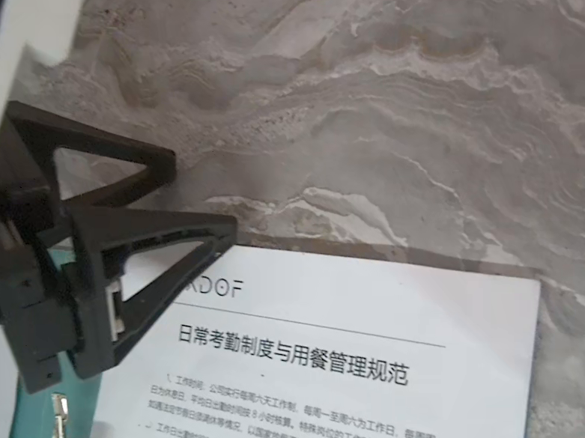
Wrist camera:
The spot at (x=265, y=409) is 0.0 centimeters above the tabletop.
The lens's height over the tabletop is 21.9 centimeters.
